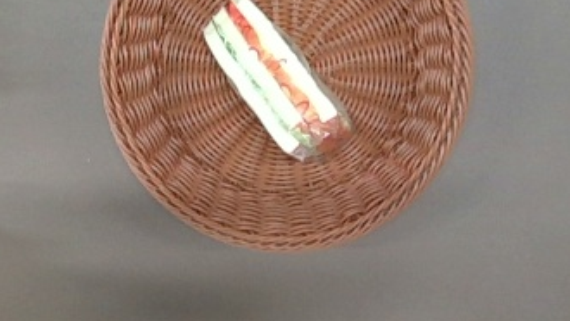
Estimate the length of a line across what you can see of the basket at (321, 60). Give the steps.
Real span ≈ 29.0 cm
Opposite edges: (101, 60), (470, 60)
Span in the image = 470 - 101 = 369 px
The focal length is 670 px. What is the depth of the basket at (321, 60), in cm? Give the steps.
Distance from the camera = focal length * real span / span in the image = 670 * 29.0 / 369 = 52.7 cm
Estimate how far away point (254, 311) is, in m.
0.649
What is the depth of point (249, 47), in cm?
50.6
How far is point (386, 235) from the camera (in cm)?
61.9
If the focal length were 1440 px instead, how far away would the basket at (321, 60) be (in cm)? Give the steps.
Distance from the camera = focal length * real span / span in the image = 1440 * 29.0 / 369 = 113.2 cm
